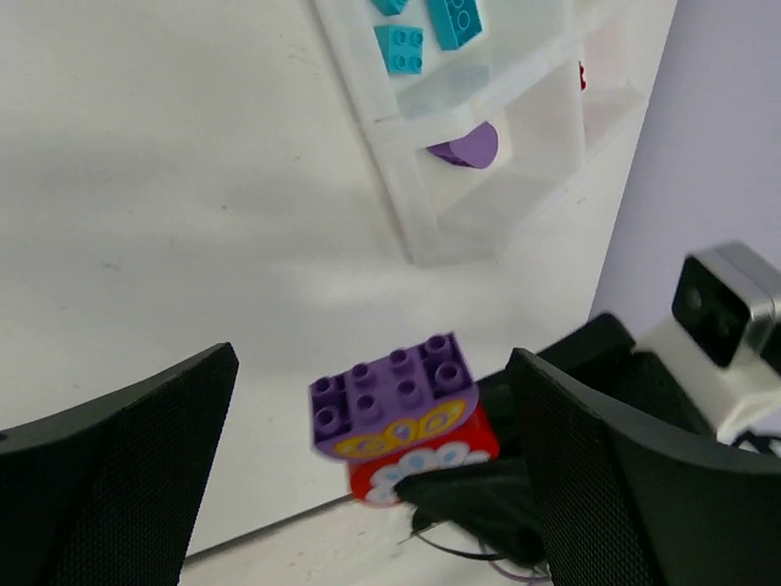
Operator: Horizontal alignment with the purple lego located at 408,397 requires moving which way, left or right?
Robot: Confirmed: right.
